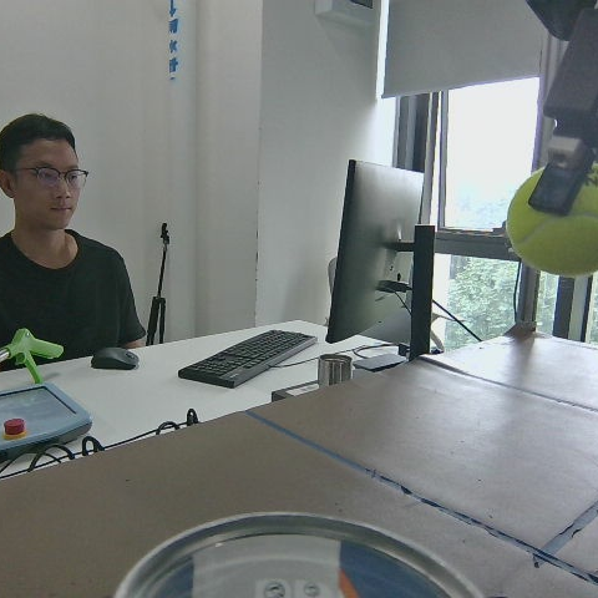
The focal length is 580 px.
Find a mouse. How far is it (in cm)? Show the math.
Location: (111, 358)
Opposite edges: (92, 356), (138, 359)
Apparent size = √((138 - 92)² + (359 - 356)²) = 46 px
Physical size ≈ 10.2 cm
Distance from the camera = focal length · physical size / apparent size = 580 · 10.2 / 46 = 128.6 cm
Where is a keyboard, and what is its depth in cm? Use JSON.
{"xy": [243, 360], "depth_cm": 131.6}
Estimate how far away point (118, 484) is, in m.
0.58
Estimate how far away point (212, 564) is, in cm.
46.3
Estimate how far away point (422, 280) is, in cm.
115.6
